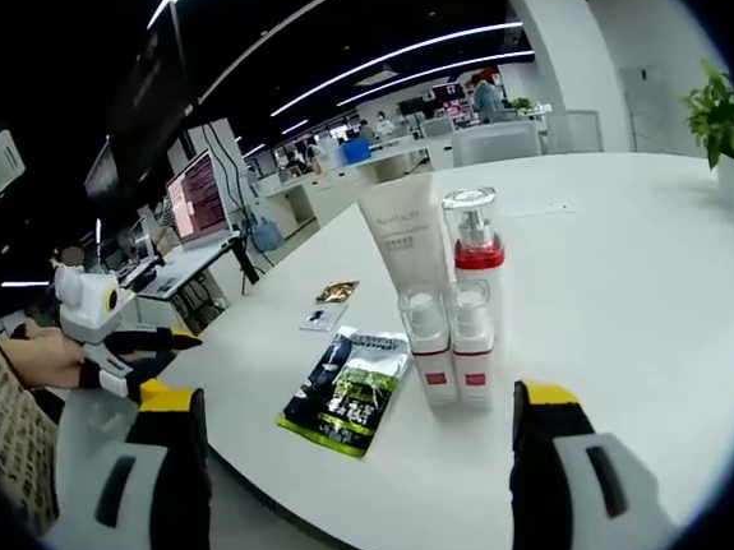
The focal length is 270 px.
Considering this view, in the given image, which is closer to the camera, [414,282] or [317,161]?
[414,282]

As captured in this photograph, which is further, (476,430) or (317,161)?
(317,161)

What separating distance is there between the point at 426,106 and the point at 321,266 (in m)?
4.652

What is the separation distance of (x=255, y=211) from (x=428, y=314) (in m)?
3.622

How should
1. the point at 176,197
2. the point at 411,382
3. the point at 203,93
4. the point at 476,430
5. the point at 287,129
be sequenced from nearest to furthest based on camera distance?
the point at 476,430, the point at 411,382, the point at 176,197, the point at 203,93, the point at 287,129

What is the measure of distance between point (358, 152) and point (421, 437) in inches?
116.67

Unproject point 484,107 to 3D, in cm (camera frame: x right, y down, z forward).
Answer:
(168.5, -234.6, 299.2)

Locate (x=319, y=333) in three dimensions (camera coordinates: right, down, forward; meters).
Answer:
(-0.068, 0.085, 0.378)

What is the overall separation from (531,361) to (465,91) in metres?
4.953

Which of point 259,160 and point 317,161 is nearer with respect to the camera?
point 317,161

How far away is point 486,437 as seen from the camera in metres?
0.172

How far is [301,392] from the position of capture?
28.2cm

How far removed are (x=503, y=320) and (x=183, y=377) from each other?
1.659 feet

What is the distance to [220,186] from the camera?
22.06 inches

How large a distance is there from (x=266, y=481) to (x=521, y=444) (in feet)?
0.777

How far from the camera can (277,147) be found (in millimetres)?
4896

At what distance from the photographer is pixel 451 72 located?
4.079 metres

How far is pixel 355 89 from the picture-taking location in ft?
15.115

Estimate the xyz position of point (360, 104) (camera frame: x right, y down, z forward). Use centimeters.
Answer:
(-10.9, -361.5, 485.2)

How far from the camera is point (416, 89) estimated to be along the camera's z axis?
4.481m

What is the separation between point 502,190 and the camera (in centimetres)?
61.6

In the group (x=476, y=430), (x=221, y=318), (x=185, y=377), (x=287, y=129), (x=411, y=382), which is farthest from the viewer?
(x=287, y=129)

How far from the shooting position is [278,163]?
190.25 inches
